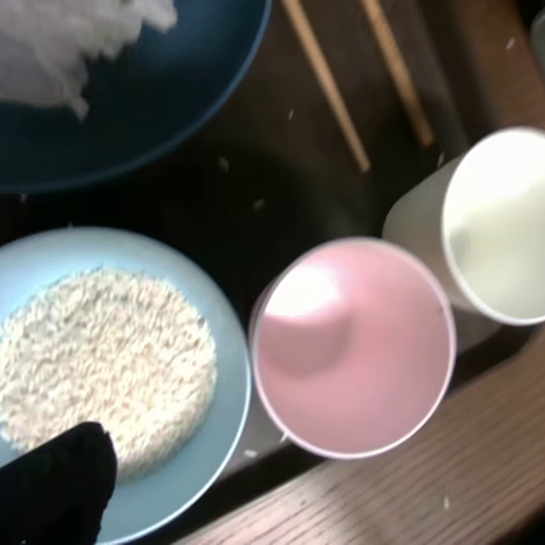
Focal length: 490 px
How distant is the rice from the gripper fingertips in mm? 153 millimetres
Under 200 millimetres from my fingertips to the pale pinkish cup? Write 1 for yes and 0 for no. 1
